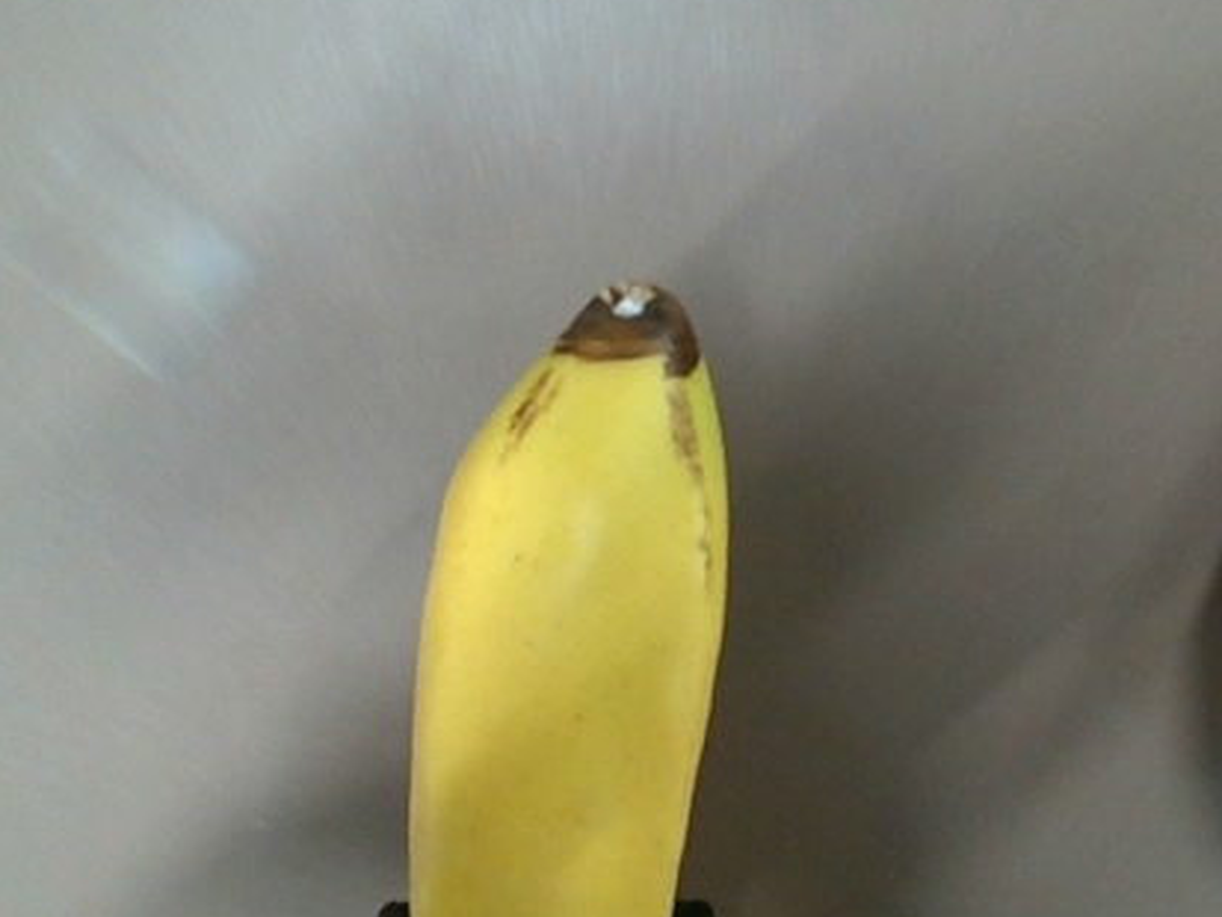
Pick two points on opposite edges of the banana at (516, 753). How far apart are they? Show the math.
Physical size: about 3.3 cm
Endpoints: (416, 741), (692, 775)
Size in the image = sqrt((692 - 416)^2 + (775 - 741)^2) = 278 px
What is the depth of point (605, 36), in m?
0.16
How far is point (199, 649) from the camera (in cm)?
17.8
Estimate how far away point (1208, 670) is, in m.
0.18
